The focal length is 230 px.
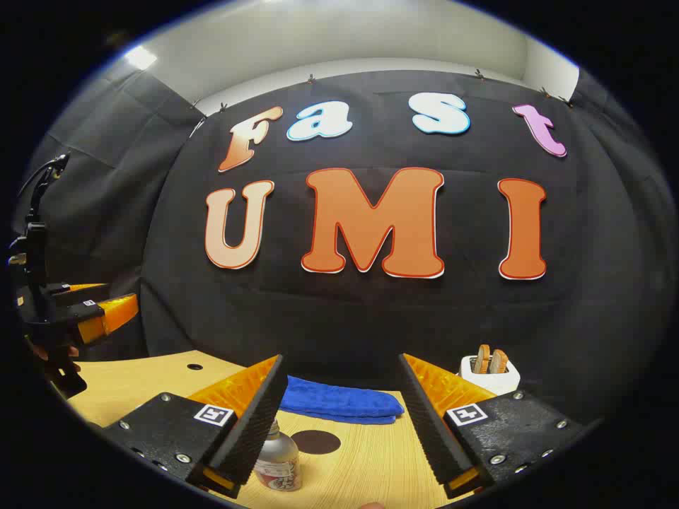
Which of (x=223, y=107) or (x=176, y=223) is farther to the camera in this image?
(x=223, y=107)

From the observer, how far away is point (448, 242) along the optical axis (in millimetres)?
469

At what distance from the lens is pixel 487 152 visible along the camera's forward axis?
488mm

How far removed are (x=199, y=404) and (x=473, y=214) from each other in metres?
0.583

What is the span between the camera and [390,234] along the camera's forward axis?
50.6 centimetres

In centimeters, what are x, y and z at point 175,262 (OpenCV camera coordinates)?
(-56.9, 2.8, 63.6)

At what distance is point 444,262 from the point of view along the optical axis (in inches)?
18.30

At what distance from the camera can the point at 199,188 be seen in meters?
0.697

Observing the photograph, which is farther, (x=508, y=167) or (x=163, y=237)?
(x=163, y=237)

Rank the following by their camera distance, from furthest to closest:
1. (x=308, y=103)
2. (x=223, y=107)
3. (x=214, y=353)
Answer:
1. (x=223, y=107)
2. (x=308, y=103)
3. (x=214, y=353)

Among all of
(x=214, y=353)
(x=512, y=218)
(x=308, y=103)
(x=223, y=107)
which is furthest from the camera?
(x=223, y=107)

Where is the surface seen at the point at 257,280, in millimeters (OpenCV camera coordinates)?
(-219, 77, 570)

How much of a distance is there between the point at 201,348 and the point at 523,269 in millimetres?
961

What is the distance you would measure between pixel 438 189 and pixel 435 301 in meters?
0.304

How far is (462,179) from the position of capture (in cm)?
49.0

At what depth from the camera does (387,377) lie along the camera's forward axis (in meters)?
0.481

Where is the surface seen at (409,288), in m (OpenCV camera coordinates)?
(0.155, 0.084, 0.481)

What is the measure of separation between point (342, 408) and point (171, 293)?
67.9 centimetres

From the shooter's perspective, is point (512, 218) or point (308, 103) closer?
point (512, 218)

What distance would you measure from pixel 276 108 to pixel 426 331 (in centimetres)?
107.2

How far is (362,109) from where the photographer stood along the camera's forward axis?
652 mm

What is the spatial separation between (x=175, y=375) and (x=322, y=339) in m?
0.428

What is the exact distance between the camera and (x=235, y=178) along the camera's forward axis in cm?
66.5
